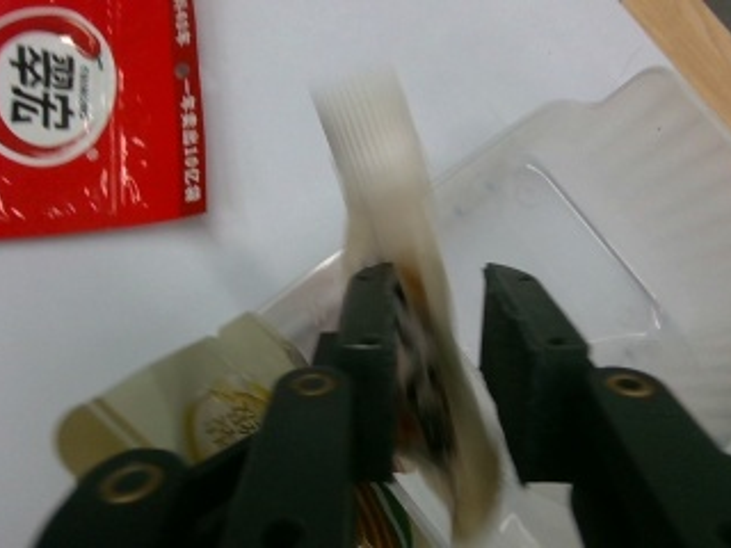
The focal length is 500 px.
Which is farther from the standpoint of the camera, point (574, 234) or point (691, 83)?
point (691, 83)

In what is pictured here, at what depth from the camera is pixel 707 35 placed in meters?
0.349

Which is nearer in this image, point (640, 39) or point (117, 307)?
point (117, 307)

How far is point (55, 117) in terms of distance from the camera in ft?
0.807

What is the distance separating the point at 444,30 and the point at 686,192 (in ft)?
0.543

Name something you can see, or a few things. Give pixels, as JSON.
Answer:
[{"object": "pale packet", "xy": [398, 195]}]

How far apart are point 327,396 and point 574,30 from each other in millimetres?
327

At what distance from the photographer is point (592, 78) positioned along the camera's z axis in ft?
0.988

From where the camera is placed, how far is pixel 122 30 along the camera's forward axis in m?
0.260

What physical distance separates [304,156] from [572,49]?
185 mm

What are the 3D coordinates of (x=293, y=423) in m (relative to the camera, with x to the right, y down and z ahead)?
(-0.009, 0.019, 0.062)

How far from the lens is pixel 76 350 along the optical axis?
0.228 m

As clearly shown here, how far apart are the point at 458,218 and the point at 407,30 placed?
0.118 metres

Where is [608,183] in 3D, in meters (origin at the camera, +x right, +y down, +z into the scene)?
(0.129, -0.048, 0.255)

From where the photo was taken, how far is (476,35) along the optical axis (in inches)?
11.67

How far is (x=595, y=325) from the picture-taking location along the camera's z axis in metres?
0.264

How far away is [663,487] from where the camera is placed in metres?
0.048

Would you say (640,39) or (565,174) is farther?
(640,39)
